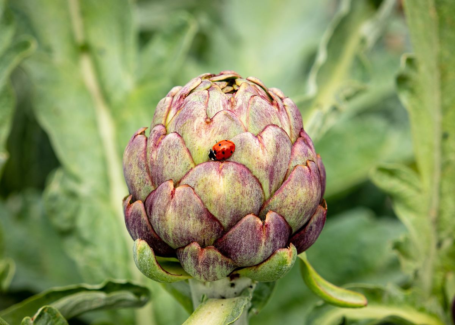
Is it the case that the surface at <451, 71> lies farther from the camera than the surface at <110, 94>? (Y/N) N
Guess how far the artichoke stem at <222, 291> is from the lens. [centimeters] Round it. 23
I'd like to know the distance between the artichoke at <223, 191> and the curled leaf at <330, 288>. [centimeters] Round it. 5
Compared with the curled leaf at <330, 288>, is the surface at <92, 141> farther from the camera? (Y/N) Y
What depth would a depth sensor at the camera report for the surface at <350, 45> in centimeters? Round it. 34
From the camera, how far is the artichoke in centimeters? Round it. 21
